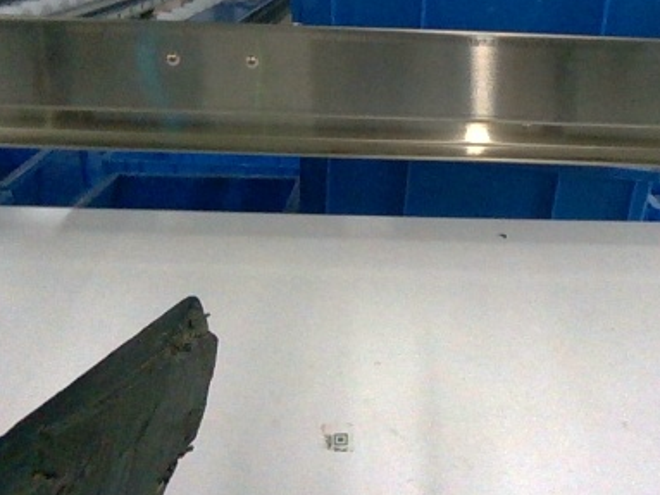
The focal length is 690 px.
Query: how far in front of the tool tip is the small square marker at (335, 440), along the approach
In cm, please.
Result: 18.7 cm.
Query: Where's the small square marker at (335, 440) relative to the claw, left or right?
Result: Left.
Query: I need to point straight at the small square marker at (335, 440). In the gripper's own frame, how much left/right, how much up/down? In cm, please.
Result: Left by 6.9 cm, down by 26.6 cm.
